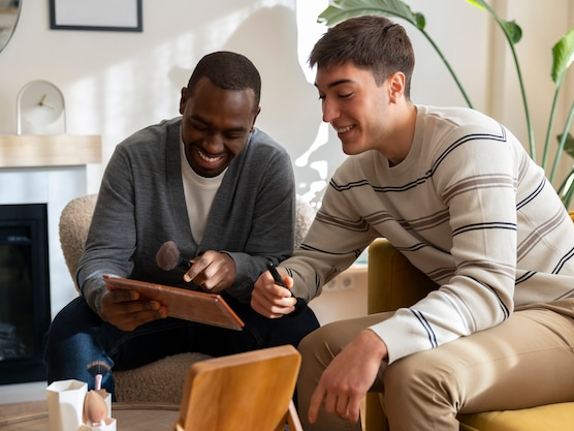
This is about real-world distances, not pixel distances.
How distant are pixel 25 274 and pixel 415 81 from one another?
1.81m

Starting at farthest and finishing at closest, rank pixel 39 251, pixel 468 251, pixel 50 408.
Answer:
pixel 39 251 > pixel 468 251 > pixel 50 408

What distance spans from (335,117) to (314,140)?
1810 millimetres

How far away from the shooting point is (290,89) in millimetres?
3490

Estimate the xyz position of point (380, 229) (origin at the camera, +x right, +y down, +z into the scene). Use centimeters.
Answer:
(21, 3, 189)

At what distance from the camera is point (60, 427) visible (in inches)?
51.7

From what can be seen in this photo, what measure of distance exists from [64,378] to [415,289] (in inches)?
32.8

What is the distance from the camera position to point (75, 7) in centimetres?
323

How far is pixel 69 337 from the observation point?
1.81 metres

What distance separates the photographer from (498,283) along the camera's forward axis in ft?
5.08

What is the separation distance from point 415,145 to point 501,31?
2101mm

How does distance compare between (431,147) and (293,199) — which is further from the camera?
(293,199)

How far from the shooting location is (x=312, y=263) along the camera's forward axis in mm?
1933

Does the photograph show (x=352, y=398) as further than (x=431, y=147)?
No

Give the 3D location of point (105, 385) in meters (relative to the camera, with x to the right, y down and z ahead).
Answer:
(-0.39, 0.36, 1.80)

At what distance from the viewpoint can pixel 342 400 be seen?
1.45 m

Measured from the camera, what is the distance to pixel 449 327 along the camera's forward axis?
153 centimetres

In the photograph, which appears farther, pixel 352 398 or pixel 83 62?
pixel 83 62

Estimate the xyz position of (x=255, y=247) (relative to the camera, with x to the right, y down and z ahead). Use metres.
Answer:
(-0.08, 0.08, 2.04)

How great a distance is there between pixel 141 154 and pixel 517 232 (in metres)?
0.91

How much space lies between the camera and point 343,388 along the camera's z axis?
1450mm

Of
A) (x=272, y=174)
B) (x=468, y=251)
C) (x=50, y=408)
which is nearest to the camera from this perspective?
(x=50, y=408)

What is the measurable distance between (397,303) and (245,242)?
405 mm
